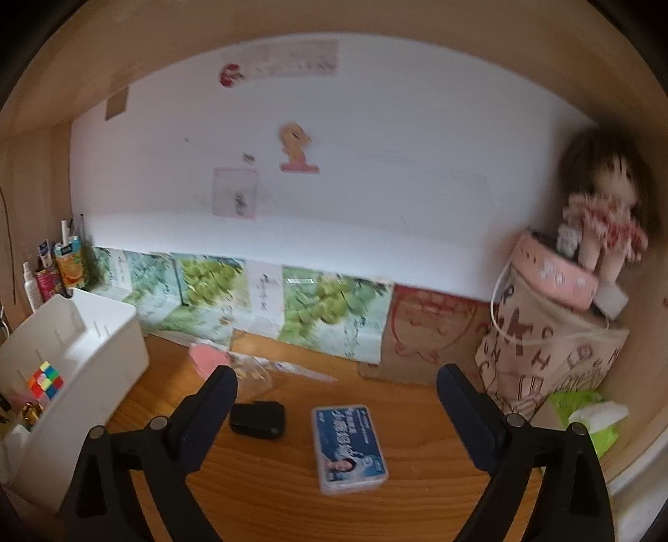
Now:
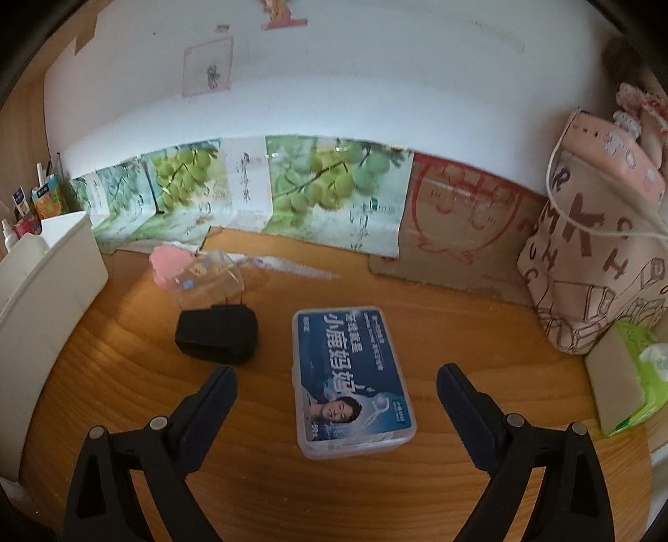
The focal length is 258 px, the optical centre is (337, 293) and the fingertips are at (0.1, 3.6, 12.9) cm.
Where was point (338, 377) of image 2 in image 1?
[342, 448]
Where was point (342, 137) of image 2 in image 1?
[341, 274]
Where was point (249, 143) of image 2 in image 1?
[269, 267]
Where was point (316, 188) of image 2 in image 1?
[319, 308]
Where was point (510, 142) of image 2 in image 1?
[469, 268]
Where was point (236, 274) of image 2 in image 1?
[266, 377]
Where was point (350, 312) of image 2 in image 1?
[347, 408]
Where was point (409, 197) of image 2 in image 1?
[389, 315]
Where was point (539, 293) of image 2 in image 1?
[488, 380]
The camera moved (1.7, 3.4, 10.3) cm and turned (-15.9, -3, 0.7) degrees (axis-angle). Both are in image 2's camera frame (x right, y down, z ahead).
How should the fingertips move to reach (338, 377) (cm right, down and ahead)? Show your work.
Match in image 1: (342, 448)
Lens distortion: noticeable, but triangulation still works here
Corrected for the turn = (342, 448) rotated by (15.9, 3, -0.7) degrees = (356, 363)
Parallax in x = 356 − 338 = 18 px
Pixels from centre = 356 − 337 = 19 px
Depth = (focal length × move right − pixels from centre × move ahead) / parallax = (258 × 1.7 − 19 × 10.3) / 18 = (438.6 − 195.7) / 18 = 242.9 / 18 = 13.5 cm
Right of the camera ≈ 0.0 cm
Down from the camera ≈ 4.6 cm
Offset = (right, down, depth) − fingertips = (0.0, 4.6, 13.5) − (0.1, 3.6, 12.9) = (-0.1, 1.0, 0.6) cm
If I closed now, would that point be between the fingertips? maybe
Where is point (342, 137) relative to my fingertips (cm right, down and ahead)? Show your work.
Match in image 1: (341, 274)
Lens distortion: too large to triangulate
Depth by eye ≈ 22.7 cm
Right of the camera ≈ 0.5 cm
Down from the camera ≈ -15.8 cm
Offset = (right, down, depth) − fingertips = (0.5, -15.8, 22.7) − (0.1, 3.6, 12.9) = (0.4, -19.4, 9.8) cm
If I closed now, would that point be between the fingertips? no
